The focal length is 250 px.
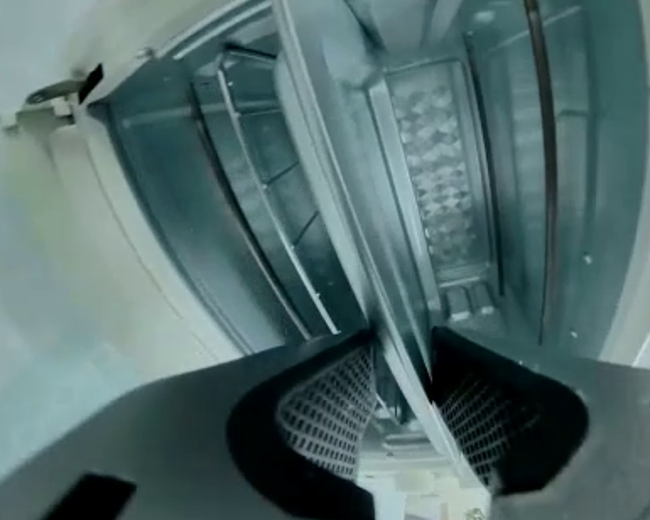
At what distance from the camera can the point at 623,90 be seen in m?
0.034

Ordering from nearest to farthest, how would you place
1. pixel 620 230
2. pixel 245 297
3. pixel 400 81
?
pixel 620 230 < pixel 245 297 < pixel 400 81

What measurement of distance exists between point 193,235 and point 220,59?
9.2 centimetres

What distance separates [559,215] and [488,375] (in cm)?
11.3

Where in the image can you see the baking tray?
[333, 120]

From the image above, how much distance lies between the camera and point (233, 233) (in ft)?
0.556

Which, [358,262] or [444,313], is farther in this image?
[444,313]

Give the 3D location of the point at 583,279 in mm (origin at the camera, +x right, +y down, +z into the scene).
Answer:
(140, 20, 98)

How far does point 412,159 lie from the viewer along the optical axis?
278 millimetres

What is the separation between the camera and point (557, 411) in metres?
0.037

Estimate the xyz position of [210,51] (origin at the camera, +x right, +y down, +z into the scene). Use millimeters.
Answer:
(-56, -84, 88)

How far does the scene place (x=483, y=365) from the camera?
6.3 cm

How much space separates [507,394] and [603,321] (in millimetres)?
105

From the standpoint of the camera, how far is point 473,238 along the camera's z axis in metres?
0.310

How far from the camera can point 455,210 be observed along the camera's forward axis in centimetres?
29.8

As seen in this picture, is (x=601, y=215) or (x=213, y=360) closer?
(x=601, y=215)

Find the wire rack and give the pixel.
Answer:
(267, 191)

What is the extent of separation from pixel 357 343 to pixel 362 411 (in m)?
0.035

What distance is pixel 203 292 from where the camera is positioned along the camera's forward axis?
0.149 metres
